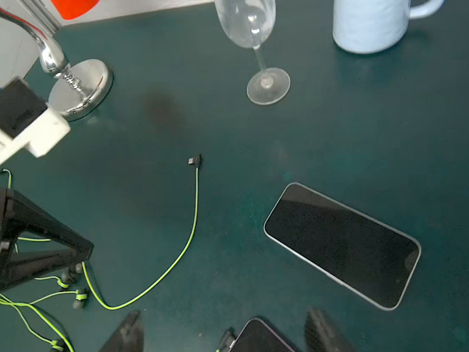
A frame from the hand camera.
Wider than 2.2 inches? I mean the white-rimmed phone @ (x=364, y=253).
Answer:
Yes
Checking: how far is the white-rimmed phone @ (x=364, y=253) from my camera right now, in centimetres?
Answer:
Close to 29.0 centimetres.
